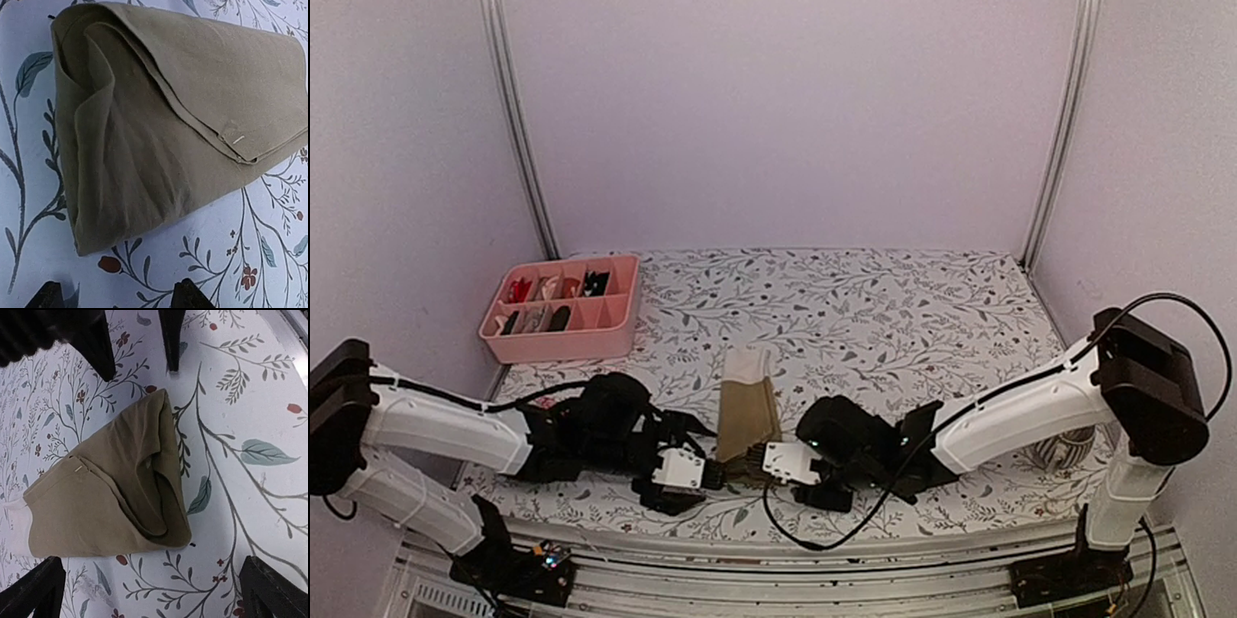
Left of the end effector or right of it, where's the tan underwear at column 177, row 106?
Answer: right
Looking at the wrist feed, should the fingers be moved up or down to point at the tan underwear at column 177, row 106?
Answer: up
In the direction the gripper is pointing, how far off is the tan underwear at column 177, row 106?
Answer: 5.9 cm
